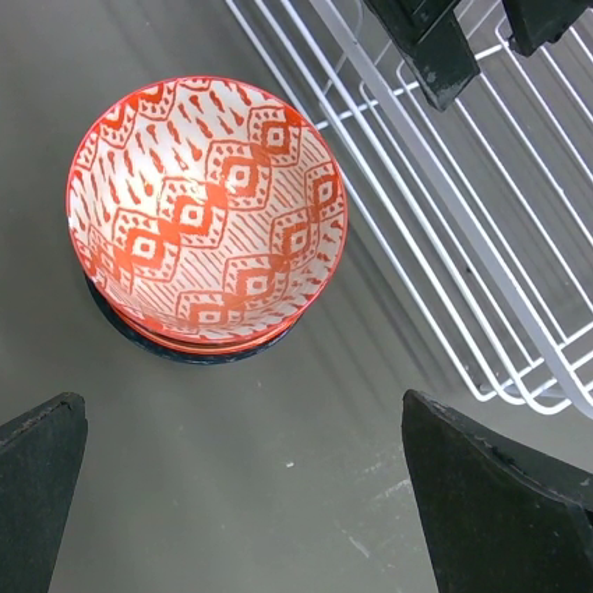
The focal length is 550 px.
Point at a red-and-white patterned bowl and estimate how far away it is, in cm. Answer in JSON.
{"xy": [207, 208], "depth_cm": 27.2}
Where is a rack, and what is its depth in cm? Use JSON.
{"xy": [526, 198], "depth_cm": 37.5}
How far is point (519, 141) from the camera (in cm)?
38.3
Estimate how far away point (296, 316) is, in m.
0.219
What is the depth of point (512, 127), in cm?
38.4
